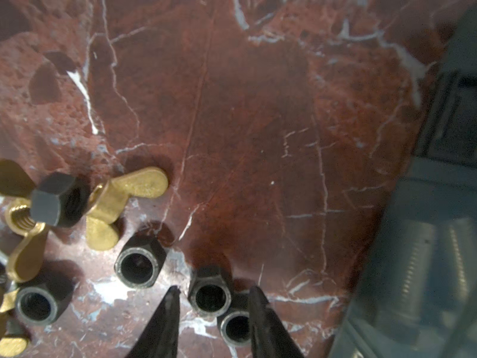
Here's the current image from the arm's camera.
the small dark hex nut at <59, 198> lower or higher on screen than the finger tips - higher
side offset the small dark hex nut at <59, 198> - left 2.4 in
